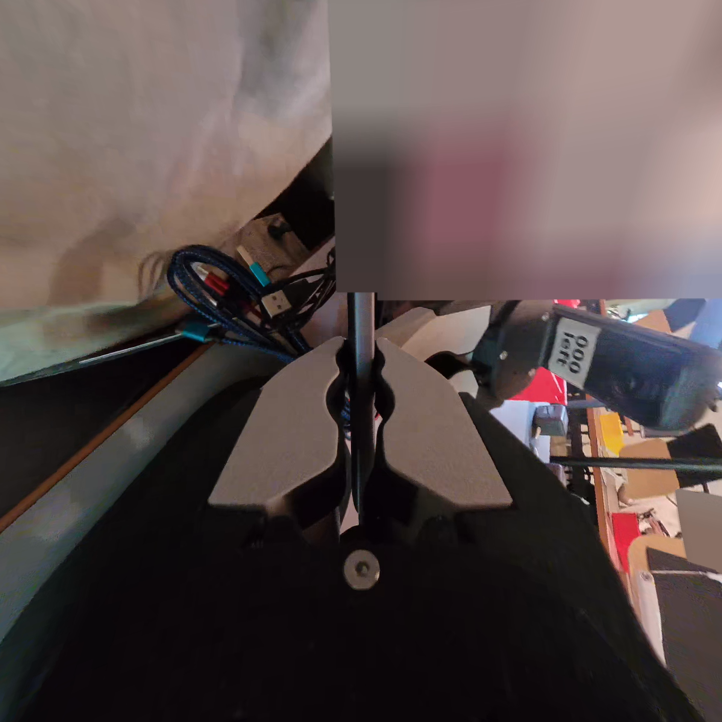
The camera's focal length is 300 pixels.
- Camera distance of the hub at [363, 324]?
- roughly 4.4 in
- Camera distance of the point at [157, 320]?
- roughly 7.5 in
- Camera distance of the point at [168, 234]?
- roughly 6.1 in
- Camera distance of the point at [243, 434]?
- roughly 3.2 in
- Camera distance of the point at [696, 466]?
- roughly 48.8 in
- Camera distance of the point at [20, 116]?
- roughly 3.3 in
